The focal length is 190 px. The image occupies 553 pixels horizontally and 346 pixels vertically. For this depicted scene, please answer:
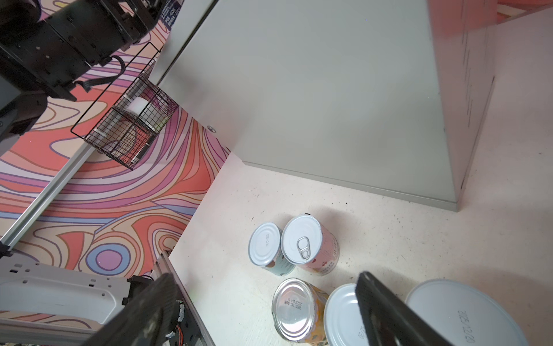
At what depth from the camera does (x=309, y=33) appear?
15.8cm

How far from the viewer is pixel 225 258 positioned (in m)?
0.49

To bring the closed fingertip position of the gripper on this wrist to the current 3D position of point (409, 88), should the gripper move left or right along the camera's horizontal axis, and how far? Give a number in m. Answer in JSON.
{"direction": "right", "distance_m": 0.115}

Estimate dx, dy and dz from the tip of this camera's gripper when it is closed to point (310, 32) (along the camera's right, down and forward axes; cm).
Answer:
(3.8, -15.7, 6.3)

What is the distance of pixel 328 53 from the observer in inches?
6.47

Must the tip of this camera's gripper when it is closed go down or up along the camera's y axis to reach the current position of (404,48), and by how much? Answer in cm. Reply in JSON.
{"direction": "up", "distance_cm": 12.9}

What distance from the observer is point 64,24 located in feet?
0.74

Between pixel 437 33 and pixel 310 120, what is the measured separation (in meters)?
0.14

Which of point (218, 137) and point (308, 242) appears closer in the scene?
point (308, 242)

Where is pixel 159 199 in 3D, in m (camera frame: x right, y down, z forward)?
(-0.389, 0.095, 0.718)

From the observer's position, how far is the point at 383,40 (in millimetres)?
134

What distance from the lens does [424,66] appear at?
134 millimetres

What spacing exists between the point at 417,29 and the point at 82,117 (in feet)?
2.47

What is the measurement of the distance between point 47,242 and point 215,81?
26.16 inches

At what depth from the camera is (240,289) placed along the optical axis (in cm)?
40.7

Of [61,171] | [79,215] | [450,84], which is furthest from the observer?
[79,215]

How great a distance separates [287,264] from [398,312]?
293mm

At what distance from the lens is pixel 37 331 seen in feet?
1.71

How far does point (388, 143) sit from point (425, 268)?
15.7 cm

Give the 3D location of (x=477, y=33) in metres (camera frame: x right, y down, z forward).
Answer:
(0.210, -0.128, 0.191)

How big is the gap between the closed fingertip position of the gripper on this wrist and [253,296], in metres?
0.34

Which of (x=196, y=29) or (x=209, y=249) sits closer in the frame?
(x=196, y=29)

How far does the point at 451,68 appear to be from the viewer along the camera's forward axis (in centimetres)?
15.1

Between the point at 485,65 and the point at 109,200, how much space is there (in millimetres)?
892

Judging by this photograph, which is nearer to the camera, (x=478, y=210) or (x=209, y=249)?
(x=478, y=210)

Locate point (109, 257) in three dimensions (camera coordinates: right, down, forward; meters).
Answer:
(-0.510, 0.264, 0.637)

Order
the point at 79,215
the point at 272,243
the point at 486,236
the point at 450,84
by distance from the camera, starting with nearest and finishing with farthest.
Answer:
the point at 450,84, the point at 486,236, the point at 272,243, the point at 79,215
